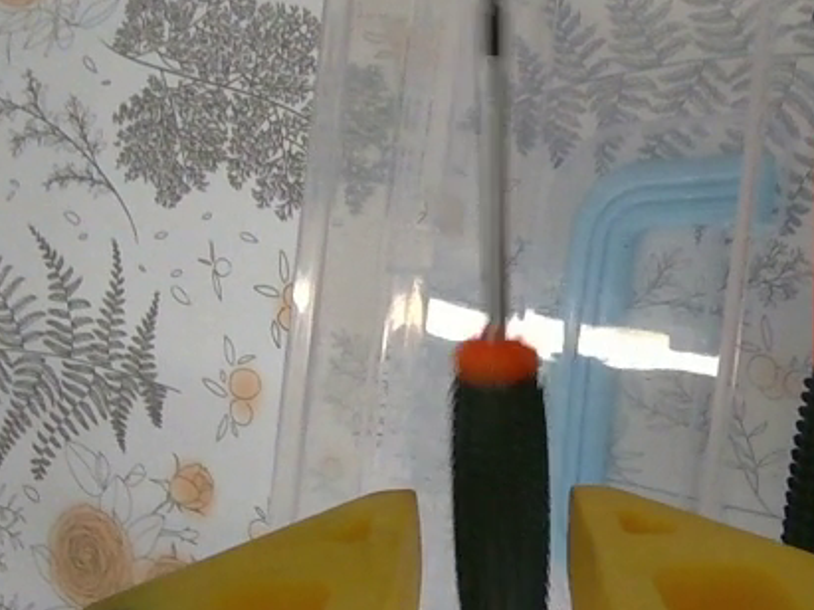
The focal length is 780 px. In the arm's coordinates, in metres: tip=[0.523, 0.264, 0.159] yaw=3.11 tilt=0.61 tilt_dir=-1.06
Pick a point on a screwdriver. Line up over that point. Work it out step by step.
Screwdriver: pixel (500, 508)
Spot straight below the gripper: (507, 512)
Gap right in the image ~ -0.001 m
Gap up in the image ~ 0.001 m
Image right, in the arm's axes = (cos(yaw), sin(yaw)) = (cos(3.11), sin(3.11)) = (-1.000, 0.032)
Image up, in the arm's axes = (-sin(yaw), cos(yaw)) = (-0.032, -1.000)
Move = gap right * image right + gap up * image up = -0.001 * (-1.000, 0.032) + 0.001 * (-0.032, -1.000) = (0.001, -0.001) m
Goal = tip + move = (0.523, 0.264) + (0.001, -0.001) = (0.524, 0.263) m
Distance to move = sqrt(0.001**2 + (-0.001)**2) = 0.001 m
Lined up to begin with (within 0.02 m)? 0.001 < 0.02, so yes
